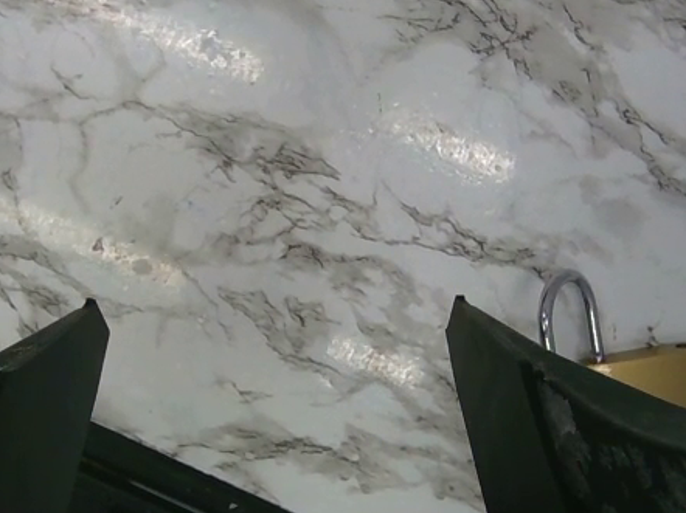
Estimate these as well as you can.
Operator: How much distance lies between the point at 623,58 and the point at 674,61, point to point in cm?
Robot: 2.8 cm
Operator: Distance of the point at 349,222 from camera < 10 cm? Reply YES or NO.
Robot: NO
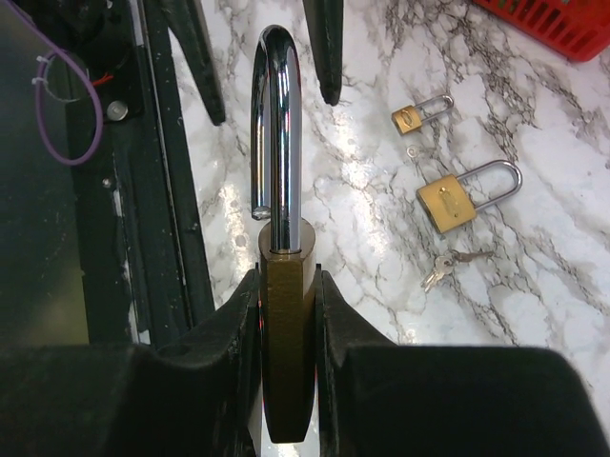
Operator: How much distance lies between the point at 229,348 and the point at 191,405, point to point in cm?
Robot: 3.9 cm
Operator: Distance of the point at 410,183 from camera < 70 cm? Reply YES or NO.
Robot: YES
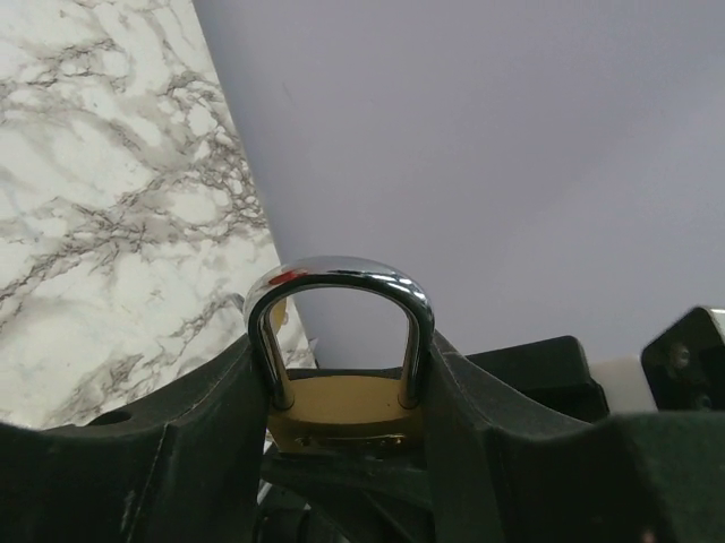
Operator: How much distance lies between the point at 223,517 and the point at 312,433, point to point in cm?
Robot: 6.2 cm
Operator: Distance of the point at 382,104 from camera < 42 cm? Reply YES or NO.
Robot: NO
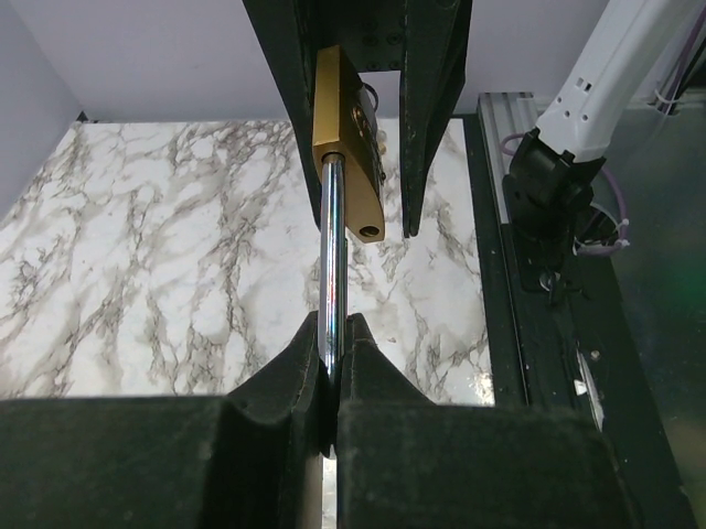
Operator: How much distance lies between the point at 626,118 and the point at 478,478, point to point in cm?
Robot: 82.5 cm
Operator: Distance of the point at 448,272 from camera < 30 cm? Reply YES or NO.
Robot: NO
